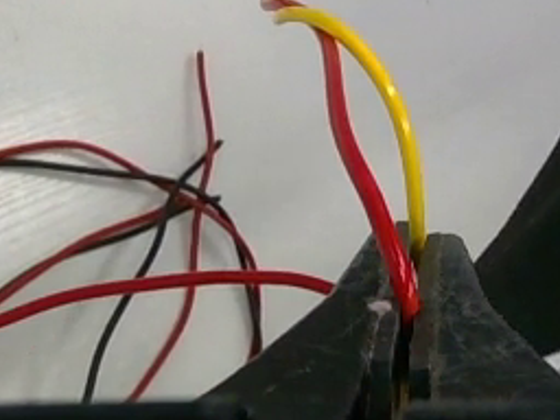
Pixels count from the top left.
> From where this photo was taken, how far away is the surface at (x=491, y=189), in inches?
That's 20.7 inches.
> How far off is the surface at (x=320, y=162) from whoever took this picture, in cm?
It's 45.4 centimeters away.
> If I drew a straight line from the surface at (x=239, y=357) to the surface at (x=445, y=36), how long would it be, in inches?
Approximately 9.8 inches.
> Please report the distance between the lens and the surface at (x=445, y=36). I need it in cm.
53.1 centimeters from the camera.
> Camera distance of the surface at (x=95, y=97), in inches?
It's 15.5 inches away.
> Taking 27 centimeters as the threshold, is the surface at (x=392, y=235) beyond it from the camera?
no
